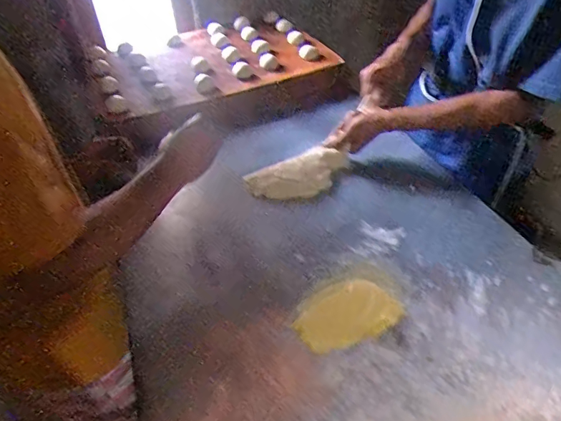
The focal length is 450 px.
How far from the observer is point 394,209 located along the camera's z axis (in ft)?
2.716

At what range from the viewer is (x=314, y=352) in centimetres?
61.5

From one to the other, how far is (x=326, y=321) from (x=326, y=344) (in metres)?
0.035

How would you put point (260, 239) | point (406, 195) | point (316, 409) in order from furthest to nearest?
point (406, 195)
point (260, 239)
point (316, 409)

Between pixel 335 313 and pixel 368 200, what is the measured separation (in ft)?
0.883

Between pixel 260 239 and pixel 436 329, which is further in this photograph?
pixel 260 239

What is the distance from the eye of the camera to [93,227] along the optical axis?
578mm

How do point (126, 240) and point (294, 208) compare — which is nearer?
point (126, 240)

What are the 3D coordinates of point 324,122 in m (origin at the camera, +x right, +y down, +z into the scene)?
(0.125, -0.248, 1.271)

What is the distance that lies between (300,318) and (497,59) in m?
0.585

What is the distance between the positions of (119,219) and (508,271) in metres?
0.583

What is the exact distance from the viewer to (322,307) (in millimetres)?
660

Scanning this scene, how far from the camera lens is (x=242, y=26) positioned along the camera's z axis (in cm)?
143.4

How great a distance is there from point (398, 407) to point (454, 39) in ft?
2.402

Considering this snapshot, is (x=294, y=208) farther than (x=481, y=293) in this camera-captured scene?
Yes

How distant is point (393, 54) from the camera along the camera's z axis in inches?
37.17

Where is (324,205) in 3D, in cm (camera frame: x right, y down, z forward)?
(8.3, -1.0, 84.4)

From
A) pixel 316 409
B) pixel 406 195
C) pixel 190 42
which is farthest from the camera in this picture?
pixel 190 42

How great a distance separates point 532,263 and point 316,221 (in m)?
0.353

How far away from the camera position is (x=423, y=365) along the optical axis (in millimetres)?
587

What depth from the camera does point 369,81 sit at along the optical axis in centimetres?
94.5

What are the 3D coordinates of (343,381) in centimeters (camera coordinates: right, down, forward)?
(8.2, 22.2, 58.5)

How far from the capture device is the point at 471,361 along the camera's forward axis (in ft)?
1.924
